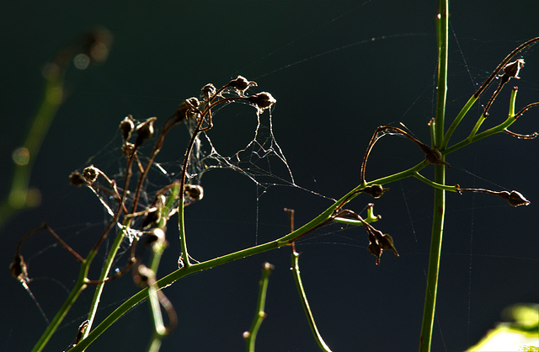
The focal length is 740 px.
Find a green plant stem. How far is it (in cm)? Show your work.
Position in the image: (104, 277)
Edges: (82, 338), (127, 221)
Size in pixels = sqrt((127 - 82)^2 + (338 - 221)^2) = 125 px
Actual size ≈ 3.0 cm
Depth = focal length * actual size / size in pixels = 740 * 3.0 / 125 = 17.8 cm
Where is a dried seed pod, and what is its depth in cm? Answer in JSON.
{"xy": [514, 198], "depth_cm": 18.5}
